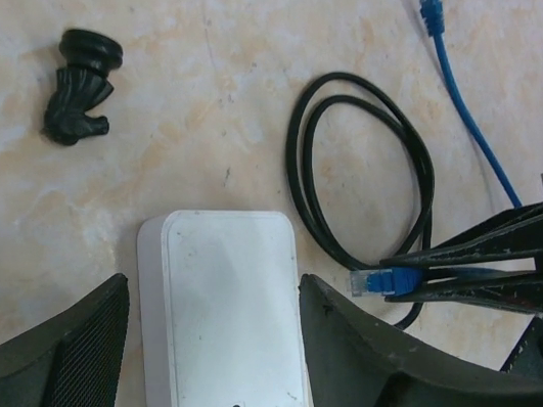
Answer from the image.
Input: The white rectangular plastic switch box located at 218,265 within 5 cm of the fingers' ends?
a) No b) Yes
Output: b)
